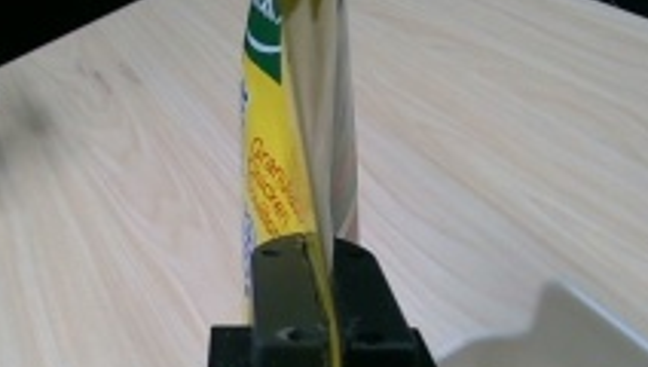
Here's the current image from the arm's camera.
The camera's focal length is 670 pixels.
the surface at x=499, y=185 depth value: 15.6 inches.
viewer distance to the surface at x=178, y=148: 19.1 inches.
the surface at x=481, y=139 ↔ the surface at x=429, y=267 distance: 4.2 inches.
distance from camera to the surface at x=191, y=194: 17.5 inches.
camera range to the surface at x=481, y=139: 16.9 inches.
